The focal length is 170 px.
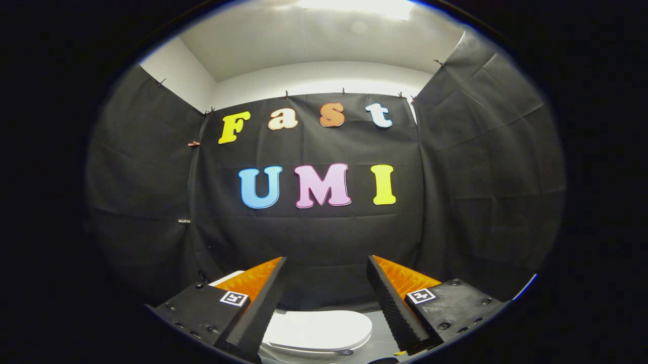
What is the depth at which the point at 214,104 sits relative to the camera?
149.0cm

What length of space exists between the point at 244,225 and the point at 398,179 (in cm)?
120.6

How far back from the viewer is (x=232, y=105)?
4.749 feet

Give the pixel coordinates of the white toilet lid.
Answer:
[317,329]

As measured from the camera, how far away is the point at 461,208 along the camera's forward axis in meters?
0.775

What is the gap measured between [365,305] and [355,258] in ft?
1.613

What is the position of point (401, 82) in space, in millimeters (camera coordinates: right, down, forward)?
(960, -1611, 1588)

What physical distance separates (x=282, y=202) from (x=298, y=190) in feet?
0.487

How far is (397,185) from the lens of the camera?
1.171 m

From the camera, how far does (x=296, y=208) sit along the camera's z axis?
1.099m

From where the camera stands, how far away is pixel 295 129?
128.3 cm

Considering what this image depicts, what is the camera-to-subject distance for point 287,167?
1.180m

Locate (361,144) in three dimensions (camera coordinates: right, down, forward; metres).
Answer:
(0.257, -0.399, 1.256)

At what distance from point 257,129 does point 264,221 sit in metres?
0.906

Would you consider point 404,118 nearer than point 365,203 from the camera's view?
No

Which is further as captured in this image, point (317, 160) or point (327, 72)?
point (327, 72)

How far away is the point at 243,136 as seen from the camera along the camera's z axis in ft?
4.129

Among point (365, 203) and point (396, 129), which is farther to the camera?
point (396, 129)
